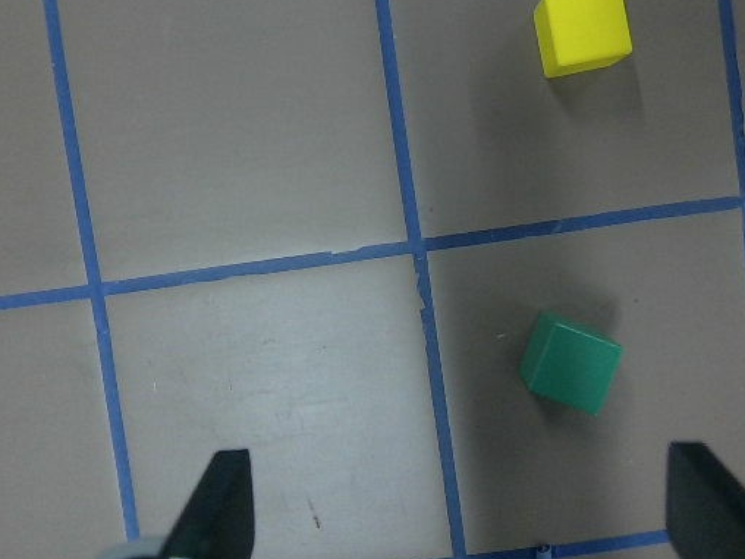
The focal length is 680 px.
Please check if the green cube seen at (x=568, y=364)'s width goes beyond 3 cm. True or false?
true
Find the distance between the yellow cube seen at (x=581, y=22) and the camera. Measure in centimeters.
43.8 cm
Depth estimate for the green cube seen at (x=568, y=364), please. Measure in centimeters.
44.6 cm
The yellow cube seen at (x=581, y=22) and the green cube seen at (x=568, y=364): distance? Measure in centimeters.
22.2 cm
